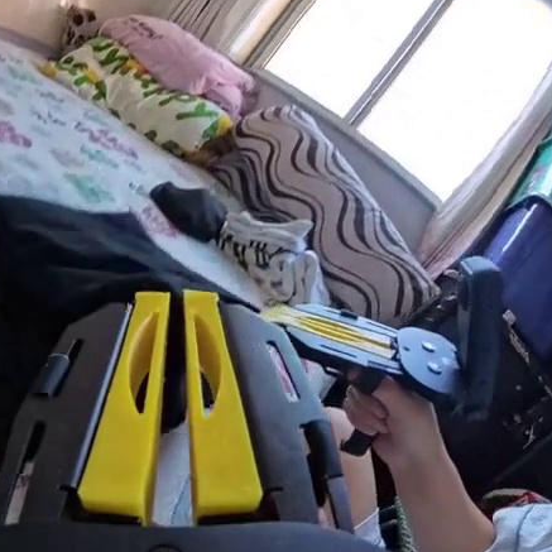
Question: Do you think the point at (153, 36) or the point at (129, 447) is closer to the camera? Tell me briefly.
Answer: It's the point at (129, 447).

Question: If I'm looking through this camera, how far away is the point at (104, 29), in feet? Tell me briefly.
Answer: About 5 feet from the camera.

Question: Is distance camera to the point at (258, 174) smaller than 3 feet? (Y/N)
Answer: N

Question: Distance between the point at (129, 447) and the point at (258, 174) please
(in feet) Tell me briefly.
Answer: Looks like 4 feet.

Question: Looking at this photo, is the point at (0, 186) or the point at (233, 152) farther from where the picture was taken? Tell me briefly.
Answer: The point at (233, 152) sits farther back.

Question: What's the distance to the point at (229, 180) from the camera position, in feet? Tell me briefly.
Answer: That's 5 feet.

